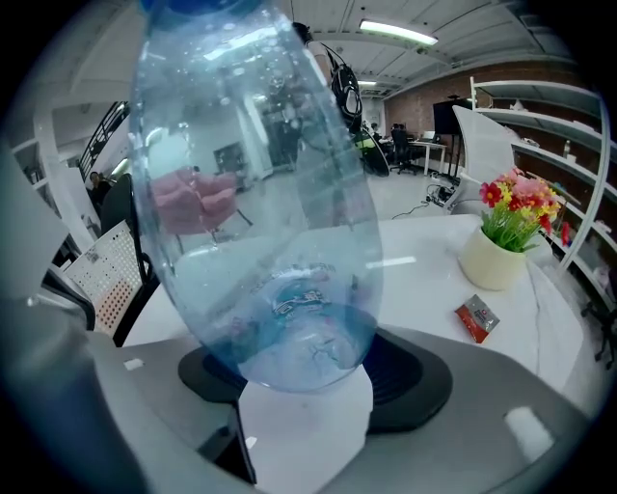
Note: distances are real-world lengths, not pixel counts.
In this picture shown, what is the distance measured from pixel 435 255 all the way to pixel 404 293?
0.423 ft

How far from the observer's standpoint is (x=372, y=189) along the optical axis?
1.97m

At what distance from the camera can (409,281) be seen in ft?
0.69

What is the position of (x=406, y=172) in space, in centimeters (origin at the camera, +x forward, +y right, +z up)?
(282.1, 229.9, 188.6)

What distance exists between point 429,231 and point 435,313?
0.754ft

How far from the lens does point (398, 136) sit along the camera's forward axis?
242.9 cm

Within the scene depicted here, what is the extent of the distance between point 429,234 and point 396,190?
6.603 feet

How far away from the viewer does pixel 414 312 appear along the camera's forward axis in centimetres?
16.8

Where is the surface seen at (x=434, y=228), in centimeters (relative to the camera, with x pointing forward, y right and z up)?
(30.4, 32.1, 6.1)

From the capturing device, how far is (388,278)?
0.22 metres

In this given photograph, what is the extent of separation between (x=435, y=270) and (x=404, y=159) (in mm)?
3764

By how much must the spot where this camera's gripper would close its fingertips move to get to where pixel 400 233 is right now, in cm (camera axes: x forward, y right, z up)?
(20.1, 22.1, 9.5)

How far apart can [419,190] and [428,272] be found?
233.1 centimetres

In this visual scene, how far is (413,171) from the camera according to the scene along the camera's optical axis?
2.80 m

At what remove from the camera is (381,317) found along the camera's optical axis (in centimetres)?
17.4

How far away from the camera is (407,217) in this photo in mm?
1205

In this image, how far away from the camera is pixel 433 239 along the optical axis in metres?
0.27

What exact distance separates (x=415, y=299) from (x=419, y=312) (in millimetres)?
21

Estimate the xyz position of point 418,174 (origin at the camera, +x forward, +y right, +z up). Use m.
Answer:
(2.642, 2.515, 1.783)

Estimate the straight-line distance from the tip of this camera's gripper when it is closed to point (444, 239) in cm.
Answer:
36.8
